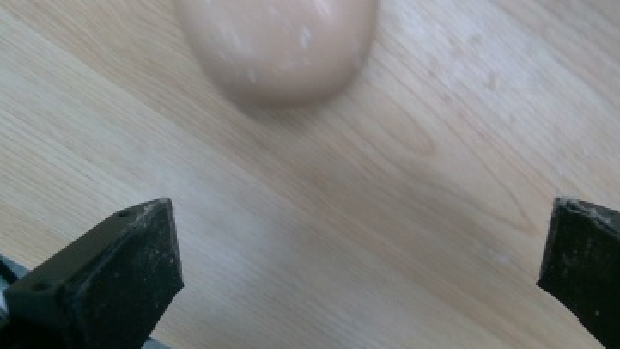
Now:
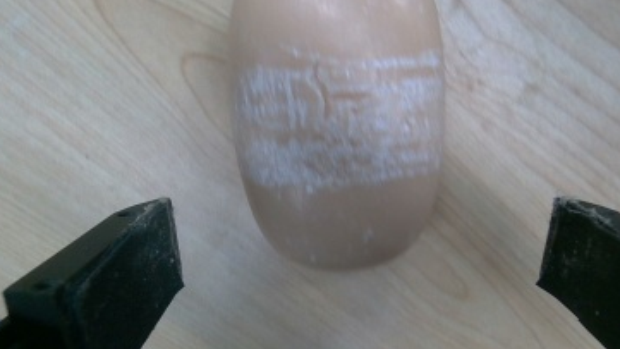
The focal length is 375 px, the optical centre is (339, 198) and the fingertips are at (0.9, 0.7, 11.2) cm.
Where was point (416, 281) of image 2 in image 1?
[374, 134]
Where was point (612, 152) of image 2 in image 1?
out of view
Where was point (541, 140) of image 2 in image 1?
out of view
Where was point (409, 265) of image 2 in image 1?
[365, 117]
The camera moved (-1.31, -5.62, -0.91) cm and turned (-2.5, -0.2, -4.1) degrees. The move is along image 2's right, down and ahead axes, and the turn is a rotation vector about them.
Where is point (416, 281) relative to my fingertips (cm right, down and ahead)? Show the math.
In image 1: (374, 134)
Lens distortion: small
Corrected for the turn = (374, 134) rotated by (2.5, 0.2, 4.1) degrees = (381, 120)
Disparity in y = 120 - 281 = -161 px
Pixels from centre = 120 - 198 = -78 px
Depth = (focal length · move down - pixels from centre · move ahead) / disparity = (375 · (-5.62) - (-78) · (-0.91)) / (-161) = (-2107.5 - 70.98) / (-161) = -2178.48 / (-161) = 13.5 cm
Right of the camera = (x - centre x) · depth / focal length = (416 - 339) · 13.5 / 375 = 2.8 cm
Down from the camera = (y - centre y) · depth / focal length = (281 - 198) · 13.5 / 375 = 3.0 cm
From the fingertips = (right, down, depth) - fingertips = (2.8, 3.0, 13.5) - (0.9, 0.7, 11.2) = (1.9, 2.3, 2.3) cm
Between the fingers? no
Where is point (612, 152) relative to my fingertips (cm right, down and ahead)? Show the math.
In image 1: out of view, so can't triangulate
Depth by eye ≈ 12.1 cm
Right of the camera = (x - centre x) · depth / focal length = (612 - 339) · 12.1 / 375 = 8.8 cm
Down from the camera = (y - centre y) · depth / focal length = (152 - 198) · 12.1 / 375 = -1.5 cm
From the fingertips = (right, down, depth) - fingertips = (8.8, -1.5, 12.1) - (0.9, 0.7, 11.2) = (7.9, -2.2, 0.9) cm
Between the fingers? no
